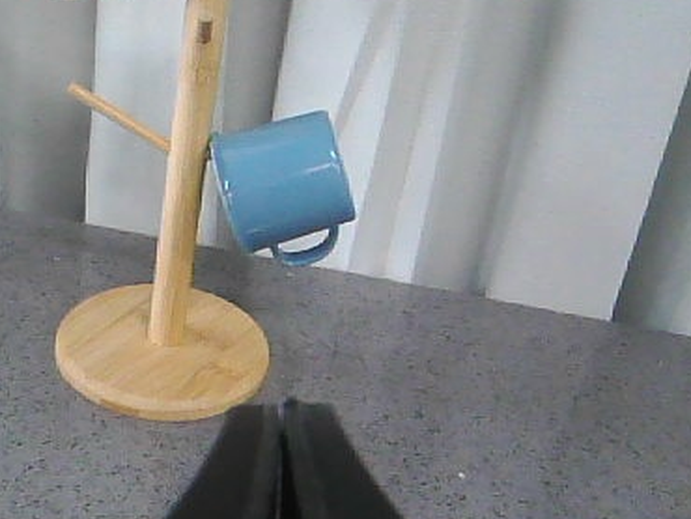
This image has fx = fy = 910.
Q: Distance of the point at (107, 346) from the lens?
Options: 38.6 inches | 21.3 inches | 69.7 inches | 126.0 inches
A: 21.3 inches
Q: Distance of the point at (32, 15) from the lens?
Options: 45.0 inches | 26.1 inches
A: 26.1 inches
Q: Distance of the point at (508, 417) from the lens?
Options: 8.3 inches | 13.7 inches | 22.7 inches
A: 22.7 inches
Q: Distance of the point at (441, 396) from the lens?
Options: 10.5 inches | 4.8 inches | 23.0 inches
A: 23.0 inches
